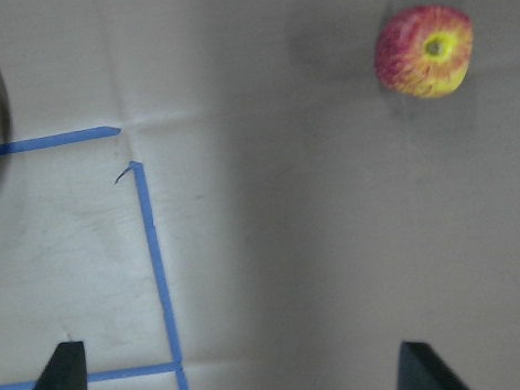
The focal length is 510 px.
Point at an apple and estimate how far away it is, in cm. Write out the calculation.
Position in the image: (424, 44)
Opposite edges: (376, 42), (470, 58)
Apparent size = sqrt((470 - 376)**2 + (58 - 42)**2) = 95 px
Actual size ~ 7.3 cm
Depth = focal length * actual size / apparent size = 510 * 7.3 / 95 = 39.2 cm
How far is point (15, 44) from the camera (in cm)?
46.9
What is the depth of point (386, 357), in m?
0.510
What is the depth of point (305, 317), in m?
0.507
